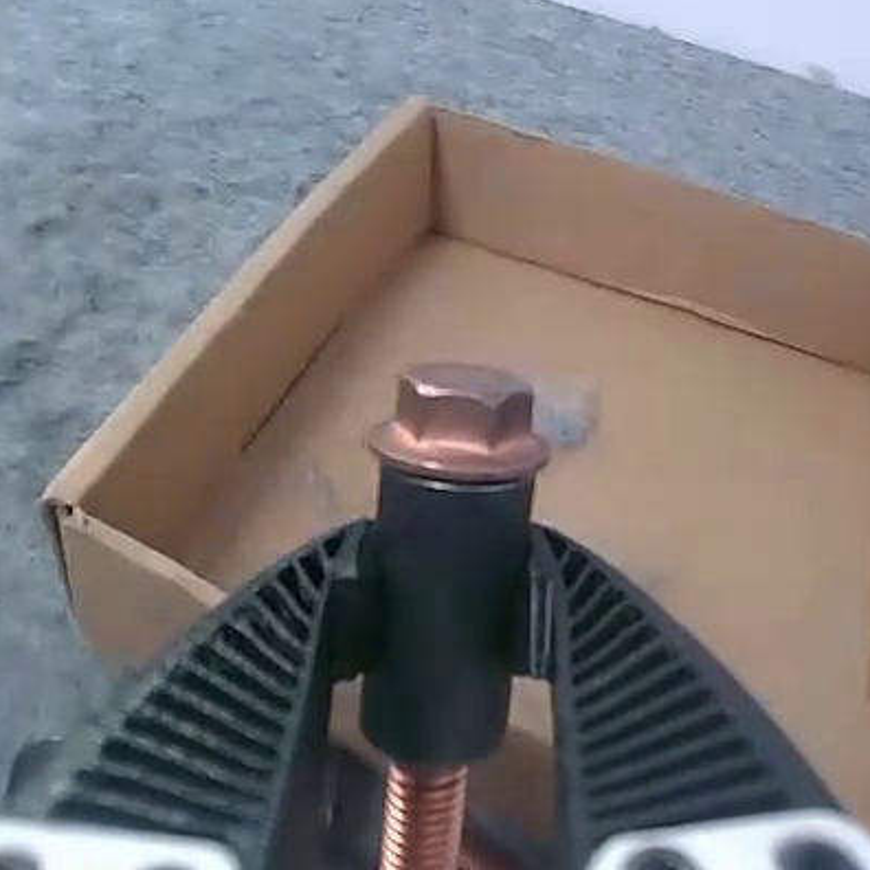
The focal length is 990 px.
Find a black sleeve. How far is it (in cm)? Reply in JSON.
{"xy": [440, 640], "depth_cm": 11.3}
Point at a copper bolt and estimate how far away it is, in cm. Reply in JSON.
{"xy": [460, 420], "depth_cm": 11.2}
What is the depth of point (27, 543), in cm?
23.2
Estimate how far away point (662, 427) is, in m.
0.309
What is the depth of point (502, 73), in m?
0.453
